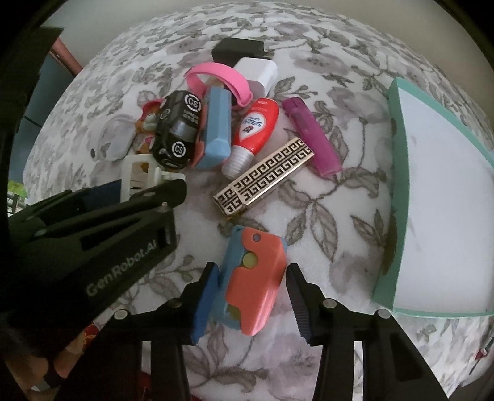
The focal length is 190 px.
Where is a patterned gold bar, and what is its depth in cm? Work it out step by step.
Location: (265, 176)
Endpoints: (255, 164), (272, 188)
Apparent size = √((272 - 255)² + (188 - 164)²) = 29 px
True size ≈ 2.1 cm
Depth = focal length · true size / apparent size = 190 · 2.1 / 29 = 13.8 cm
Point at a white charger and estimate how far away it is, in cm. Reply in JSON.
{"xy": [256, 72], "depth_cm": 13.8}
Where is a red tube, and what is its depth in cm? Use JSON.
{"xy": [253, 132], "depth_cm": 13.3}
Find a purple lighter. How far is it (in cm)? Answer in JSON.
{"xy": [311, 138], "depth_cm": 13.8}
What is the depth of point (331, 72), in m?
0.159
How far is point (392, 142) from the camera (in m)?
0.137
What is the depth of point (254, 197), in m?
0.129
